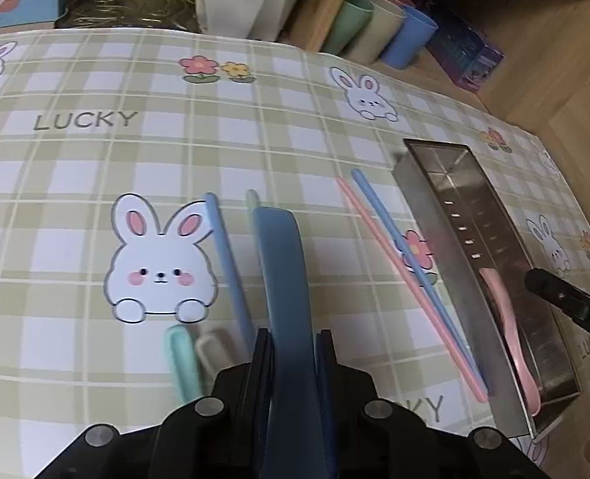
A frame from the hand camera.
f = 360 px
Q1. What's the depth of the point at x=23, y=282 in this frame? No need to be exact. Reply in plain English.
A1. 0.18 metres, roughly.

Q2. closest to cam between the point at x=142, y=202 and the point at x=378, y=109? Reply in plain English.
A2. The point at x=142, y=202.

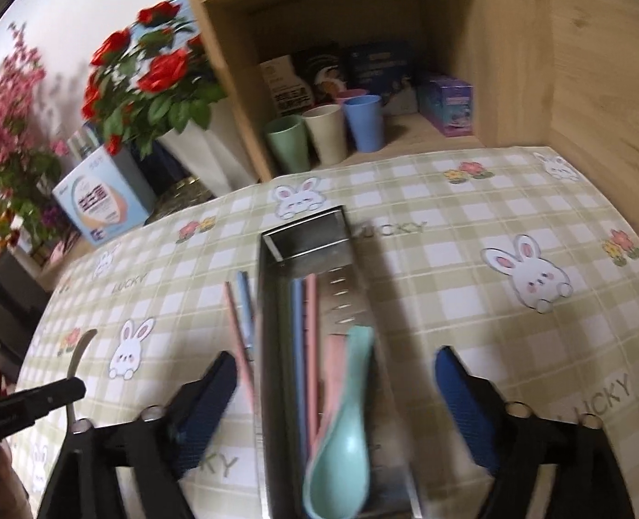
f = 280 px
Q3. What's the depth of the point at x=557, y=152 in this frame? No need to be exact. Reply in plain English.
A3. 0.36 metres, roughly.

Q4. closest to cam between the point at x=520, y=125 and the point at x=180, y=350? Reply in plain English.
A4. The point at x=180, y=350.

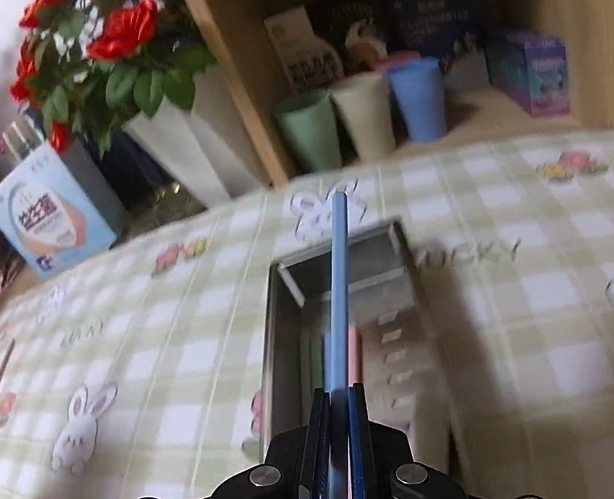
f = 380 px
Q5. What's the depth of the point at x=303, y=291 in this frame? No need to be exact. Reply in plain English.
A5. 0.28 metres, roughly.

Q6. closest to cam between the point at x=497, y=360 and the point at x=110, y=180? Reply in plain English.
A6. The point at x=497, y=360.

